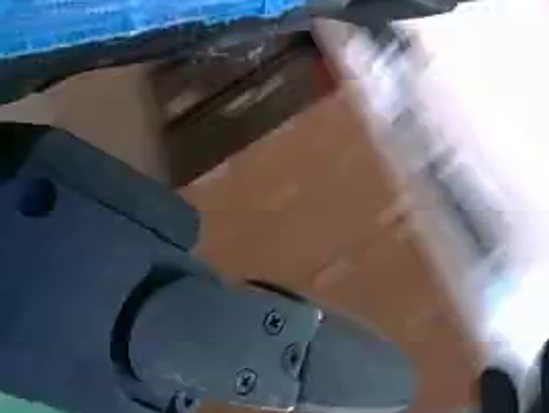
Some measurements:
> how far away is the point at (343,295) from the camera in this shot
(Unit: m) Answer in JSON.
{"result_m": 2.236}
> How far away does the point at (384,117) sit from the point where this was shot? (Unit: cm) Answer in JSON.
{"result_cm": 286.8}
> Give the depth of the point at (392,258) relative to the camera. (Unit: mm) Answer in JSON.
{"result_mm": 2271}
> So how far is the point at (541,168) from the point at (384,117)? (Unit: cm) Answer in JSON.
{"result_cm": 61.5}
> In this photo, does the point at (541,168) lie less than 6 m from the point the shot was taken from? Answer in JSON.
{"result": true}
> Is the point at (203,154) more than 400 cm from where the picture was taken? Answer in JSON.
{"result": false}
